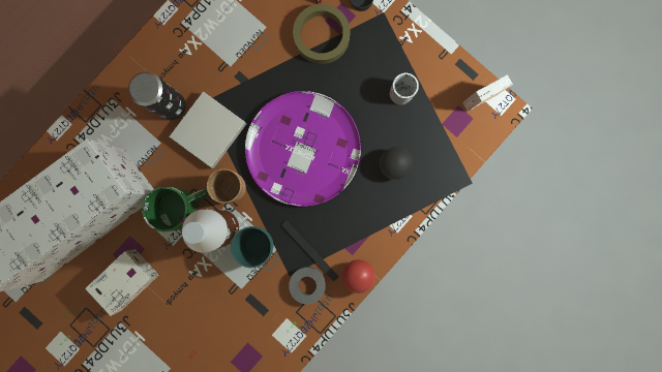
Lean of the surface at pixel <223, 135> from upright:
90 degrees
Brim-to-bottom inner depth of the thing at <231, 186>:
8 cm
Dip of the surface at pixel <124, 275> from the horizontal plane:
0 degrees
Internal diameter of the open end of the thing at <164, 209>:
7 cm
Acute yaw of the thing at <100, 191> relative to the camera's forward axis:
52 degrees
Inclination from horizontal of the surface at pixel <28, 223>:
0 degrees
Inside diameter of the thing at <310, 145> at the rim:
20 cm
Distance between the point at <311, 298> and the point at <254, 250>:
13 cm
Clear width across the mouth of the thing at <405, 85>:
4 cm
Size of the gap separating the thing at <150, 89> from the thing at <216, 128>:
1 cm
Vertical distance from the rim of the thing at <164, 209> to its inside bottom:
7 cm
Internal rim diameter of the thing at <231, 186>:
5 cm
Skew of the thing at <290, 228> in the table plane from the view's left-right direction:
47 degrees
